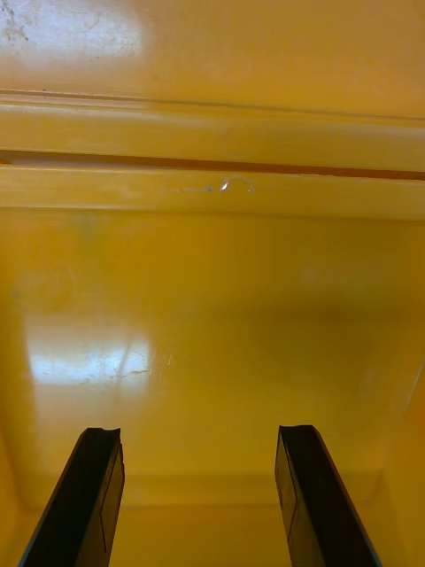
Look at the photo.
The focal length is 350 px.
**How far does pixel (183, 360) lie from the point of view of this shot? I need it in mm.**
232 millimetres

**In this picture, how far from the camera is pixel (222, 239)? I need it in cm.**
19.9 centimetres

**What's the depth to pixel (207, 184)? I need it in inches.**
4.8 inches

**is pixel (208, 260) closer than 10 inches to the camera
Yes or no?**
Yes

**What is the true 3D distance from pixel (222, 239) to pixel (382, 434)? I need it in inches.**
8.1 inches

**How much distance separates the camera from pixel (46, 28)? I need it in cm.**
15.5 centimetres

